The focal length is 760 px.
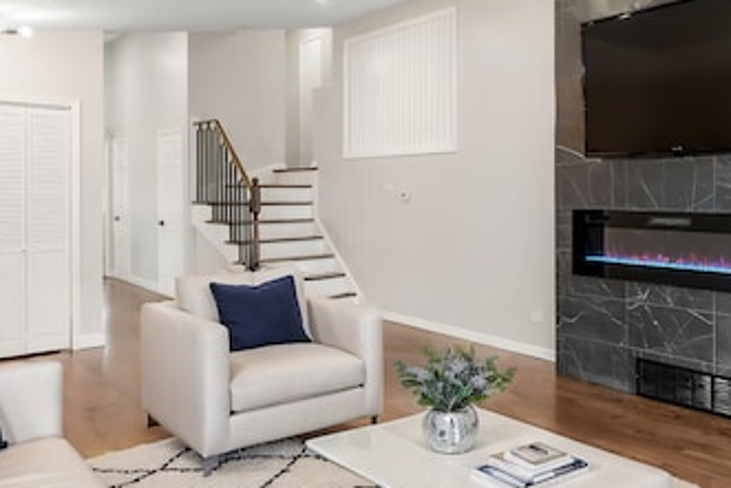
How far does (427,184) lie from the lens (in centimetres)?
675

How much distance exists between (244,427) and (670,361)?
2430 millimetres

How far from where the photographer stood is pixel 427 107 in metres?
6.72

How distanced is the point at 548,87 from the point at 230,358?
2.96 metres

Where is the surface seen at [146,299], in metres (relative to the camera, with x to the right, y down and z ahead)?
(-2.61, 0.65, 10.06)

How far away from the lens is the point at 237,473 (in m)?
3.66

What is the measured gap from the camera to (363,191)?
7.72m

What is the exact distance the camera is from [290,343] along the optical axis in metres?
4.27

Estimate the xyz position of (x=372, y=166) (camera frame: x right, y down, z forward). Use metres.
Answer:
(0.08, -0.76, 7.56)

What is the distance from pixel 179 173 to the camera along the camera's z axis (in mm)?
10306

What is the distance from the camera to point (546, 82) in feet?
17.7

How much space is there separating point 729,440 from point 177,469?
267 cm

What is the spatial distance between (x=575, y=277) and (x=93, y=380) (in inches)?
131

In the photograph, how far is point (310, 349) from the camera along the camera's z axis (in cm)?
410

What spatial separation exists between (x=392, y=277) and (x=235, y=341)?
10.9 ft

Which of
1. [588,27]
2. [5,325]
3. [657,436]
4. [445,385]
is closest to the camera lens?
[445,385]

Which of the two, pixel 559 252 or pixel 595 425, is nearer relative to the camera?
pixel 595 425

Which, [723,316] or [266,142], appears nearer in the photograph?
[723,316]

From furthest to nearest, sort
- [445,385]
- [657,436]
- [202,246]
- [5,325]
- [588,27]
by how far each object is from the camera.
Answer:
1. [202,246]
2. [5,325]
3. [588,27]
4. [657,436]
5. [445,385]

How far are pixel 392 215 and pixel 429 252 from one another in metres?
0.70

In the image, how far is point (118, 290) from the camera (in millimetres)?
10952

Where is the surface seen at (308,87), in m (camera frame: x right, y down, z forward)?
(-0.73, -2.09, 10.32)
